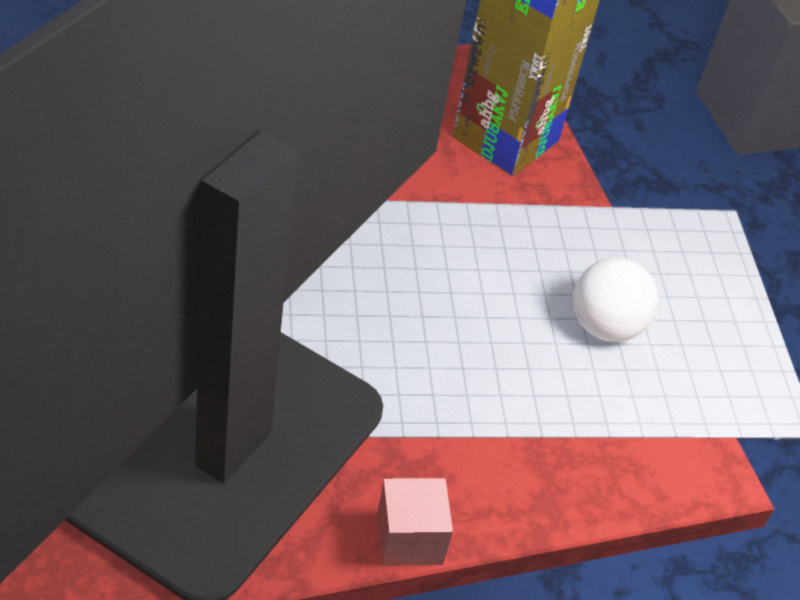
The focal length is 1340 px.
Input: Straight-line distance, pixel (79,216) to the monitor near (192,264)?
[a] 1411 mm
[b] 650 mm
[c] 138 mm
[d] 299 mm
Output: c
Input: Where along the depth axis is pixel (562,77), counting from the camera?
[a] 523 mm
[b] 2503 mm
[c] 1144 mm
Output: c
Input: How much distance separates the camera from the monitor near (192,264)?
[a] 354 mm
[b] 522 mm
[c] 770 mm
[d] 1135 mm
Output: c
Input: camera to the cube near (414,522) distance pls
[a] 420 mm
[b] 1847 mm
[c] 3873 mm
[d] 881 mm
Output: d
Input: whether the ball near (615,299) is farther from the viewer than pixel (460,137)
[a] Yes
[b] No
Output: b
